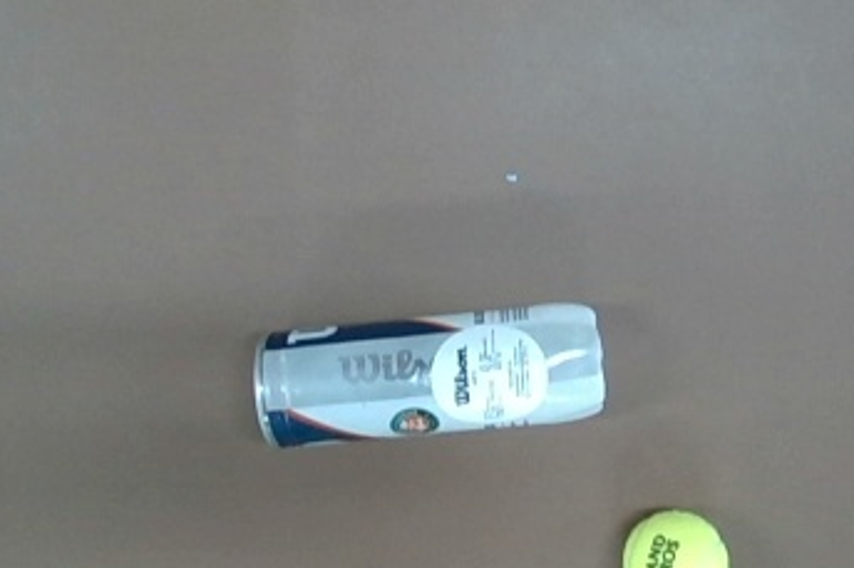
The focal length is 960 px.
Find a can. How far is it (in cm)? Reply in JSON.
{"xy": [525, 365], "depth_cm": 57.6}
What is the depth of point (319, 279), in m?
0.638
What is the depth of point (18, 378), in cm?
65.0
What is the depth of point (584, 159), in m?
0.623
